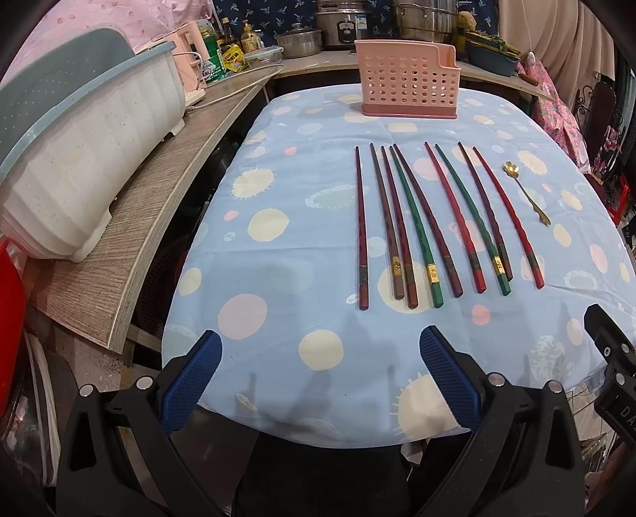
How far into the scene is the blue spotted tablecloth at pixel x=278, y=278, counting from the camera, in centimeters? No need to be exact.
About 23 centimeters.
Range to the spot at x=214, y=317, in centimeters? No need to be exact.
About 22 centimeters.
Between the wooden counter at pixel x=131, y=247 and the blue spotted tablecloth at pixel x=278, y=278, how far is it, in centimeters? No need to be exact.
About 16 centimeters.
